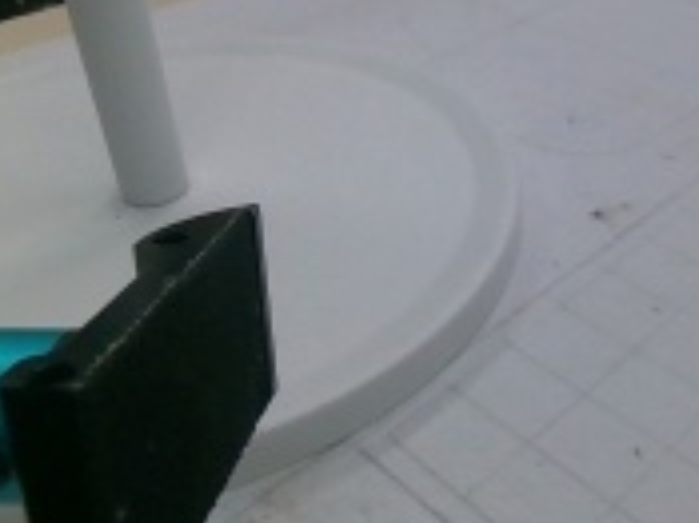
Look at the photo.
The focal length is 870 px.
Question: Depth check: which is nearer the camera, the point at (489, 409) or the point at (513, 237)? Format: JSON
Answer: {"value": "point at (489, 409)"}

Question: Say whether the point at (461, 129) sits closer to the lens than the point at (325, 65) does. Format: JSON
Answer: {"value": true}

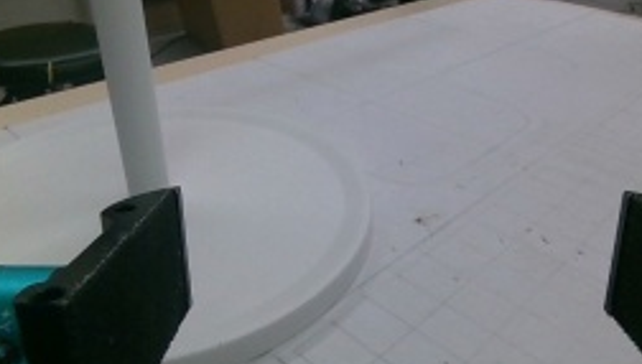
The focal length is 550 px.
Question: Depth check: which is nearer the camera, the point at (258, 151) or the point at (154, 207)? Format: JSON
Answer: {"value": "point at (154, 207)"}

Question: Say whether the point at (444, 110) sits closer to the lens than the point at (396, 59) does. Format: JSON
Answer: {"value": true}

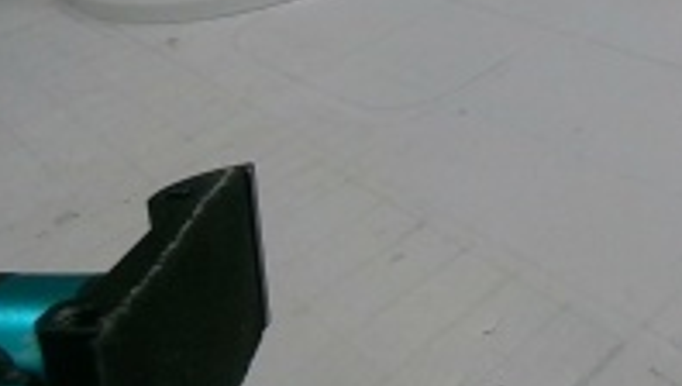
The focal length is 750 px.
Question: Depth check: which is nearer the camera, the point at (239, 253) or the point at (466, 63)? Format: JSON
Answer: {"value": "point at (239, 253)"}

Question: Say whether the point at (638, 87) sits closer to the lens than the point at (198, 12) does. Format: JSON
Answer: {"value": true}

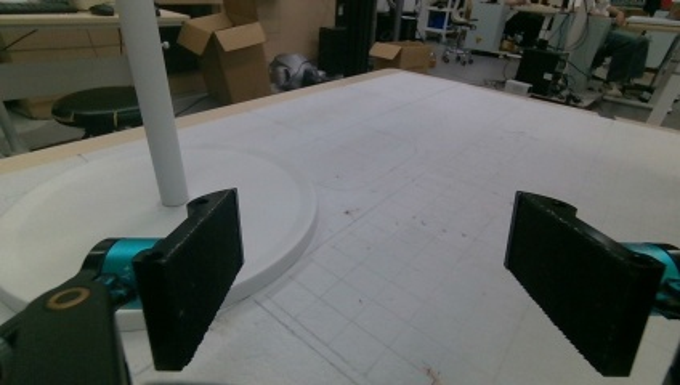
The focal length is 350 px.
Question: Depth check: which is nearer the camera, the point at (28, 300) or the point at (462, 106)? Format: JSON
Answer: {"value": "point at (28, 300)"}

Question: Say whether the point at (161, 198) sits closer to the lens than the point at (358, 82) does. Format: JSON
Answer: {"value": true}

